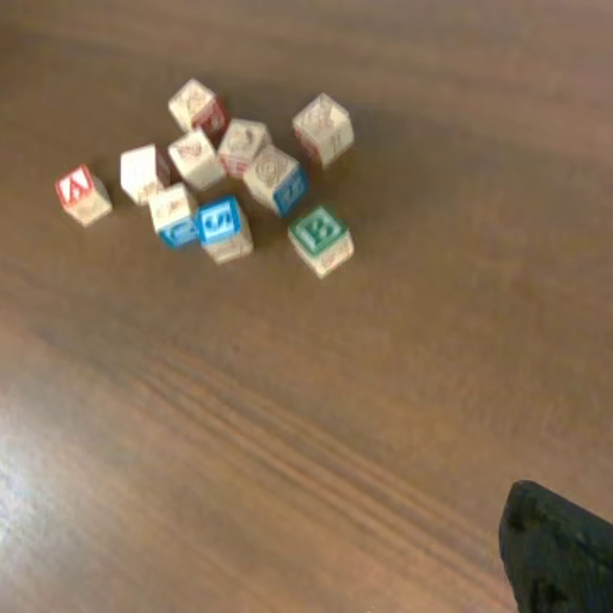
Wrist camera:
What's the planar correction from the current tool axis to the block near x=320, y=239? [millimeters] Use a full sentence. The alignment correction needed for the block near x=320, y=239 in the gripper frame is 54 mm right and 40 mm down.
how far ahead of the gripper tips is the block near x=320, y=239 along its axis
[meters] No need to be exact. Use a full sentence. The forward offset of the block near x=320, y=239 from the gripper's fingertips along the approach axis is 0.28 m.
